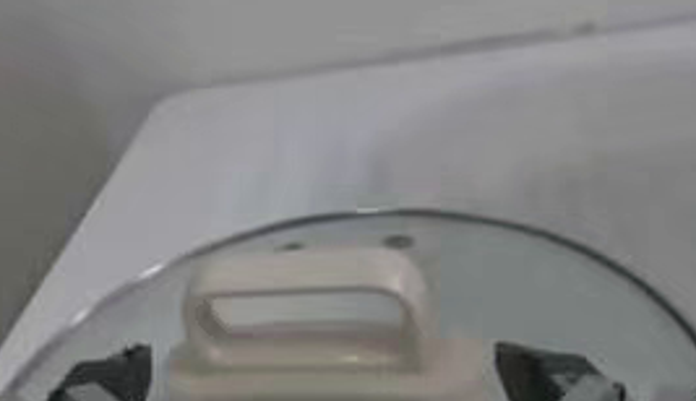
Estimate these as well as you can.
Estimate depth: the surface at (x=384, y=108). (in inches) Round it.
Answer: I'd estimate 22 inches.
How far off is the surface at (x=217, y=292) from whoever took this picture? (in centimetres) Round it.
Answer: Estimated at 30 centimetres.
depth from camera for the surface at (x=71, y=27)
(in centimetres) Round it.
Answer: The depth is 65 centimetres.
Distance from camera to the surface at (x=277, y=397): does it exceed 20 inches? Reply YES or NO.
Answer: NO.
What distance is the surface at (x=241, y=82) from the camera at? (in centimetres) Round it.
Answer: Close to 66 centimetres.
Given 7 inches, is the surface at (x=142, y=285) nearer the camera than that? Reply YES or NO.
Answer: NO.
